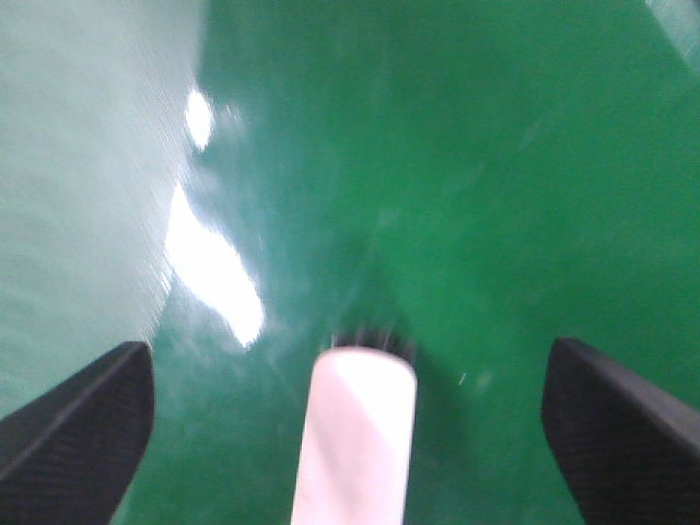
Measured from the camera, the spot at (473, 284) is 25 centimeters away.
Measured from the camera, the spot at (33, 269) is 26 centimeters away.
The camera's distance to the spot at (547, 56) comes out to 26 centimeters.
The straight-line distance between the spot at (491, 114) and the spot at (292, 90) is 10 centimeters.
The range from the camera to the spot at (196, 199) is 26 centimeters.
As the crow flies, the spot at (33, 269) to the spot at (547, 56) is 27 centimeters.
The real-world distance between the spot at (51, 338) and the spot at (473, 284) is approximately 20 centimeters.
